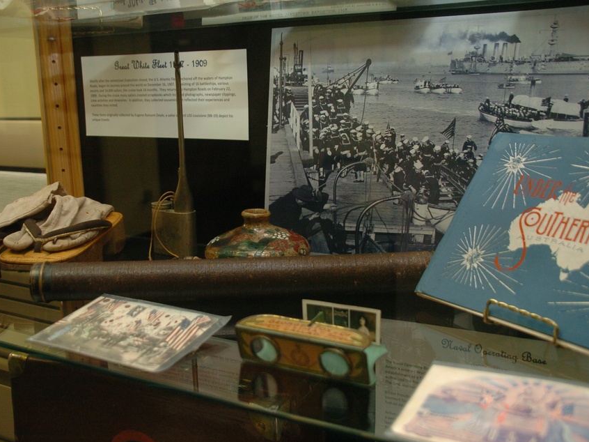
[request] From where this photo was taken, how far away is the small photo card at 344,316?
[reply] 714 millimetres
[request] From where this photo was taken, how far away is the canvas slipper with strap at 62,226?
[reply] 900 millimetres
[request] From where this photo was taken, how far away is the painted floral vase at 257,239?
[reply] 854 millimetres
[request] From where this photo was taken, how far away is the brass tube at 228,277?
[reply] 798 millimetres
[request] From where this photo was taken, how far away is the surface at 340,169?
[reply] 911 millimetres
